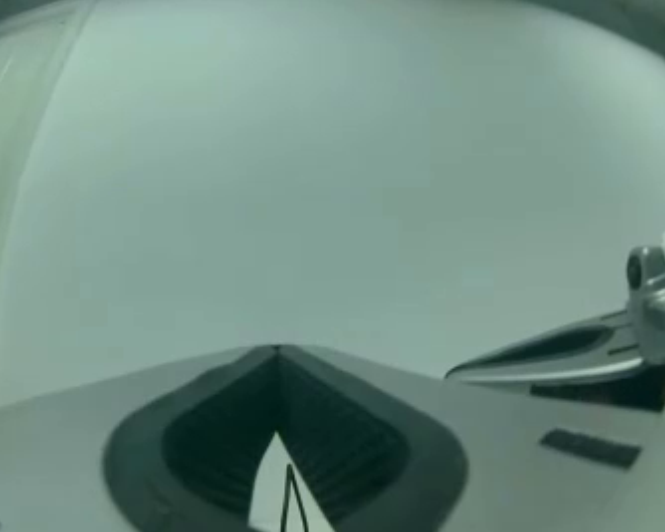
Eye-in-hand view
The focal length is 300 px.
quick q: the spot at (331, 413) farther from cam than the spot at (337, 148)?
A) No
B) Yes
A
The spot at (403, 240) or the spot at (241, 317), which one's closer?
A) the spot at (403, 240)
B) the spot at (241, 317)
B
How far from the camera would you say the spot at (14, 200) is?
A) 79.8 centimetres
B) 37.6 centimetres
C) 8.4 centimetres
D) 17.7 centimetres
B
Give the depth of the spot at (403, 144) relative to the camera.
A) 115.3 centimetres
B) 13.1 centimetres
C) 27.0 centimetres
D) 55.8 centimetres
D
